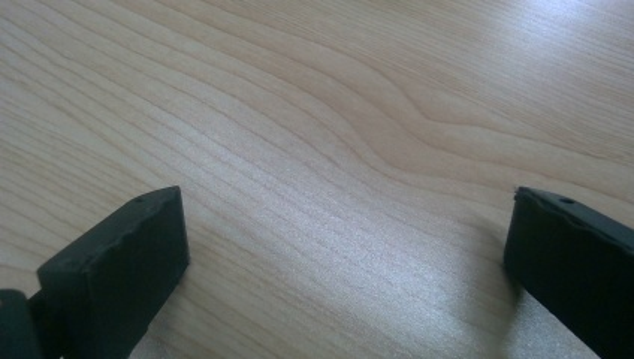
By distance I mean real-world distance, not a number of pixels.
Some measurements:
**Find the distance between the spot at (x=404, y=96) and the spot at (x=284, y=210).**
64 mm

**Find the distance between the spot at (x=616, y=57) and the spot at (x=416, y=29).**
82 mm

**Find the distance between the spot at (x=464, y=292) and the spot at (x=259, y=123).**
87 mm

